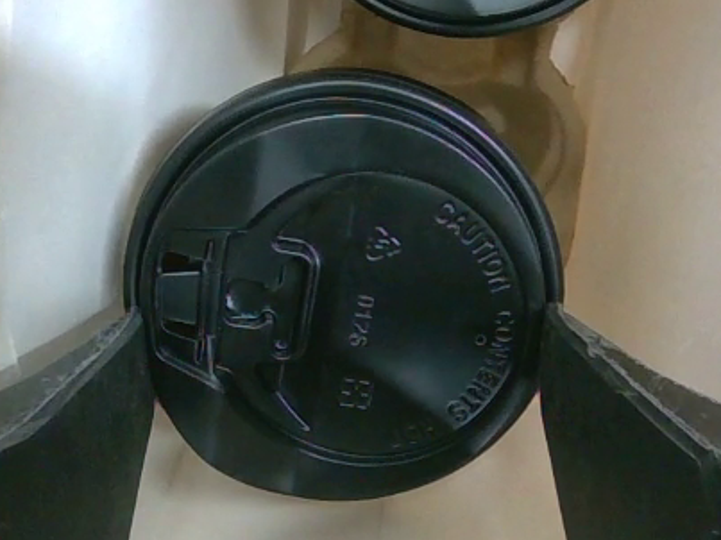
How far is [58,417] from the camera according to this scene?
3.82 inches

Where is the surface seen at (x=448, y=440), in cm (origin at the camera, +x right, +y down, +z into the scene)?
(1.6, 3.1, 14.3)

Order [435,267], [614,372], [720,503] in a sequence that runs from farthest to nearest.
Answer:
1. [435,267]
2. [614,372]
3. [720,503]

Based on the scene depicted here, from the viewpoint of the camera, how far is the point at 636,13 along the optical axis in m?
0.156

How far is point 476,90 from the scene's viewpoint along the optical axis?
157 millimetres

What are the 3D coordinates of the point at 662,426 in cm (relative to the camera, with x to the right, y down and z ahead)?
(3.5, 1.8, 9.1)

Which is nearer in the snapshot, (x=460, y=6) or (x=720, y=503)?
(x=720, y=503)

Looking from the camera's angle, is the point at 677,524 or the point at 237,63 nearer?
the point at 677,524

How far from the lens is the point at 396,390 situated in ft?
0.463

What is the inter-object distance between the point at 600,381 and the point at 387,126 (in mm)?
53

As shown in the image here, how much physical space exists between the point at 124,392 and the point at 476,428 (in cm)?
6.2

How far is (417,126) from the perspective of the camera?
0.129 m

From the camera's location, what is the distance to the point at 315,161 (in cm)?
12.9

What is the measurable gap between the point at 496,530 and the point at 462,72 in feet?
0.361

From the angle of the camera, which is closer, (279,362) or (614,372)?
(614,372)

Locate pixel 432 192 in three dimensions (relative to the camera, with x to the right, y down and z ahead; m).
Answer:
(0.012, -0.013, 0.130)

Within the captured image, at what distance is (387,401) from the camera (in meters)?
0.142

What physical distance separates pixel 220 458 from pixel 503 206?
0.069m

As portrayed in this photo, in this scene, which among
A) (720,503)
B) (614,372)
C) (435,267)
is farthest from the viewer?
(435,267)

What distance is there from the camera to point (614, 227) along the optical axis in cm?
16.9

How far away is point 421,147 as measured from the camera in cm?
12.9

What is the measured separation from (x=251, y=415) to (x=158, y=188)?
44 millimetres
